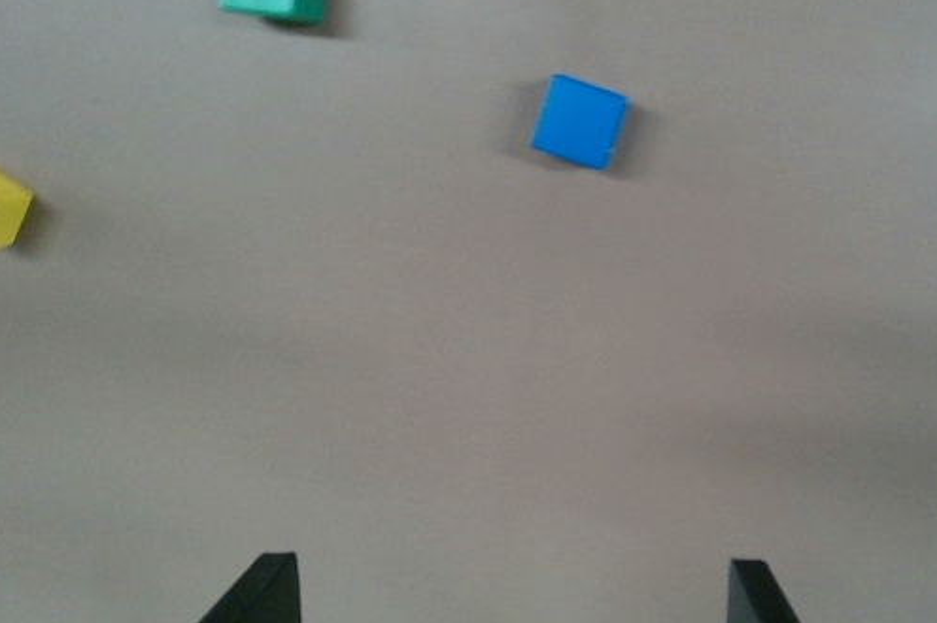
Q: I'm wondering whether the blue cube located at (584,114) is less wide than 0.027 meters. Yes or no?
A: No.
